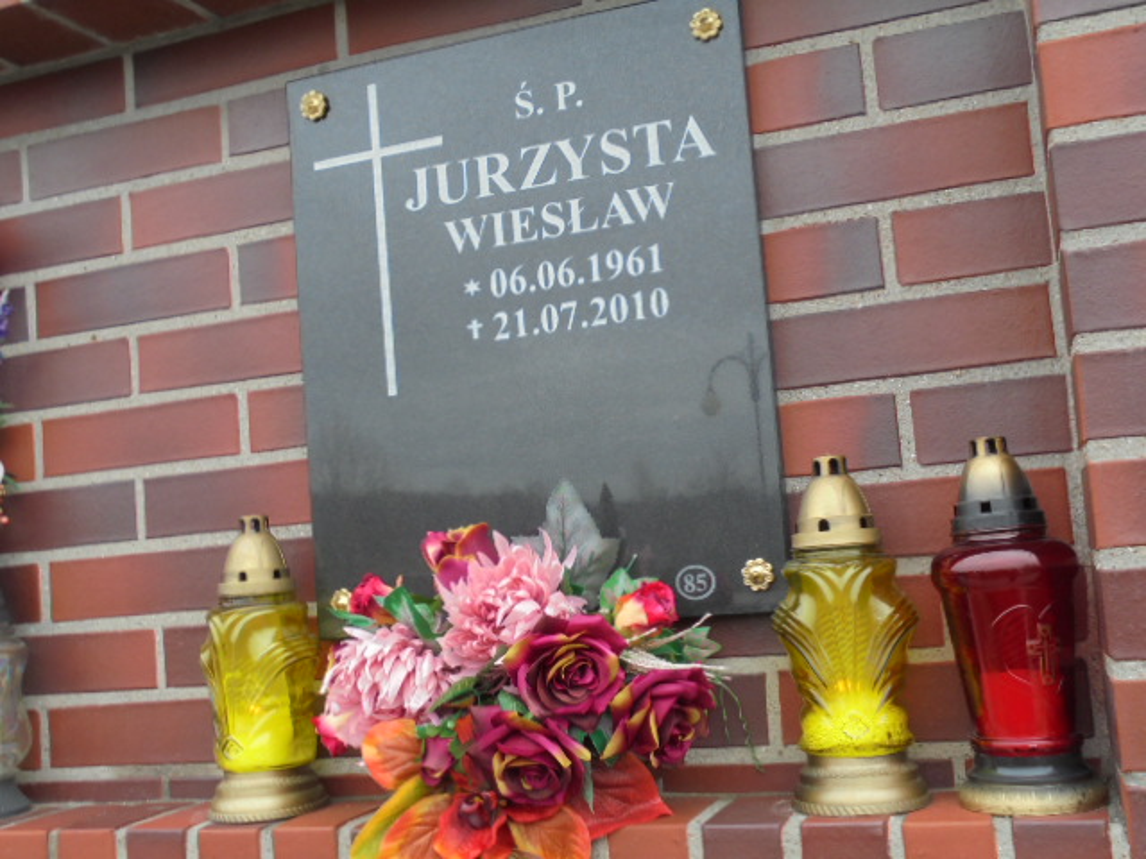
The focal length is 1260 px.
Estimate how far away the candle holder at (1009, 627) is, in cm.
97.3
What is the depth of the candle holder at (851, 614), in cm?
102.0
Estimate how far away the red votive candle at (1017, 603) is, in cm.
97.3
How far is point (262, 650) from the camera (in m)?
1.139
